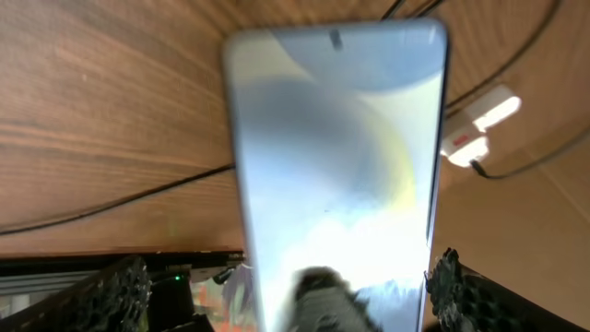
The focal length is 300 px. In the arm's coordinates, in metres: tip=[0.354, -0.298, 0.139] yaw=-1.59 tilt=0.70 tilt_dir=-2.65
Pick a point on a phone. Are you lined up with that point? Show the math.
Phone: at (336, 158)
Going straight down, the gripper lands at: (266, 204)
Gap right in the image ≈ 0.028 m
Gap up in the image ≈ 0.009 m
Image right, in the arm's axes = (cos(yaw), sin(yaw)) = (cos(-1.59), sin(-1.59)) = (-0.019, -1.000)
Image up, in the arm's axes = (-sin(yaw), cos(yaw)) = (1.000, -0.019)
Move = gap right × image right + gap up × image up = 0.028 × (-0.019, -1.000) + 0.009 × (1.000, -0.019) = (0.008, -0.028) m
Target = tip + move = (0.354, -0.298) + (0.008, -0.028) = (0.362, -0.326) m
Distance to move = √(0.008² + (-0.028)²) = 0.029 m
Lined up (within 0.02 m)? 0.029 ≥ 0.02, so no
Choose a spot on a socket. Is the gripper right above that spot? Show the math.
Socket: at (475, 124)
Going straight down, the gripper lands at: (266, 204)
Gap right in the image ≈ 0.292 m
Gap up in the image ≈ -0.201 m (measured parallel to the ground, though from here the point appears above the landing spot)
Image right, in the arm's axes = (cos(yaw), sin(yaw)) = (cos(-1.59), sin(-1.59)) = (-0.019, -1.000)
Image up, in the arm's axes = (-sin(yaw), cos(yaw)) = (1.000, -0.019)
Move = gap right × image right + gap up × image up = 0.292 × (-0.019, -1.000) + (-0.201) × (1.000, -0.019) = (-0.207, -0.288) m
Target = tip + move = (0.354, -0.298) + (-0.207, -0.288) = (0.147, -0.586) m
Distance to move = √((-0.207)² + (-0.288)²) = 0.355 m
Lined up (within 0.02 m)? 0.355 ≥ 0.02, so no
